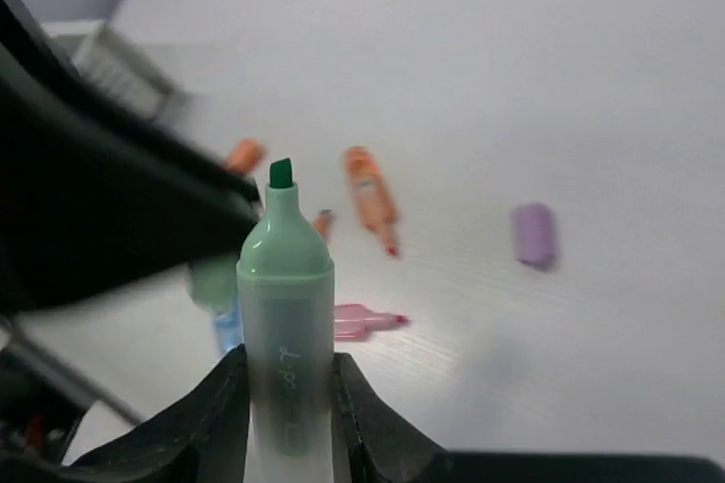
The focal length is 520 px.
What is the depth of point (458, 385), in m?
0.358
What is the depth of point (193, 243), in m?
0.172
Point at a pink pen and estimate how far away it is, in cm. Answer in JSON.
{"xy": [357, 321], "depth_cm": 40.4}
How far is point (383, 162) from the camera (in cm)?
44.2
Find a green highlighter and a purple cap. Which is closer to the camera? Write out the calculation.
Green highlighter: pixel (287, 272), depth ≈ 12.0 cm
Purple cap: pixel (534, 238), depth ≈ 35.0 cm
Comparison: 12.0 < 35.0
Closer: green highlighter
